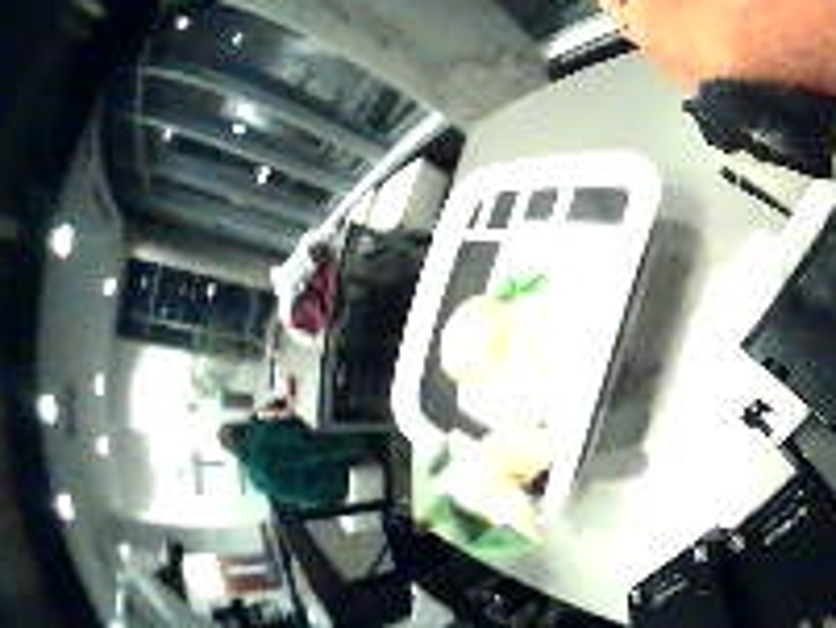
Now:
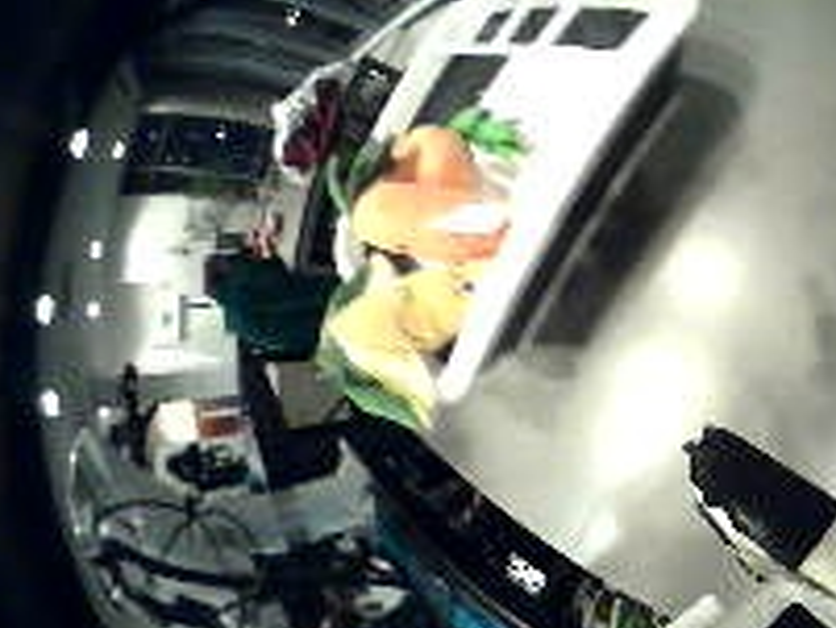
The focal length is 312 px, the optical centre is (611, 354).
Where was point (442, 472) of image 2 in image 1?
[523, 595]
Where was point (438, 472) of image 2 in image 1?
[519, 596]
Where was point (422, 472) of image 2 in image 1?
[502, 599]
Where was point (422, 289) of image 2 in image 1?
[508, 434]
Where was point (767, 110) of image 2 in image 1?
[721, 229]
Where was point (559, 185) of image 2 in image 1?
[606, 340]
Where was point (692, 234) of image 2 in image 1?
[696, 342]
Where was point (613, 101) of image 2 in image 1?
[627, 274]
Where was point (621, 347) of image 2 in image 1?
[667, 441]
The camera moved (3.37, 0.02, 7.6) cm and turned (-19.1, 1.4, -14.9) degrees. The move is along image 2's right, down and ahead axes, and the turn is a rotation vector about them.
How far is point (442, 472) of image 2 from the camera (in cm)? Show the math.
In image 1: (523, 595)
Lens distortion: too large to triangulate
Estimated depth ≈ 47.9 cm
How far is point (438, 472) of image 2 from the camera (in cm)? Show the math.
In image 1: (519, 596)
Lens distortion: too large to triangulate
Estimated depth ≈ 47.0 cm
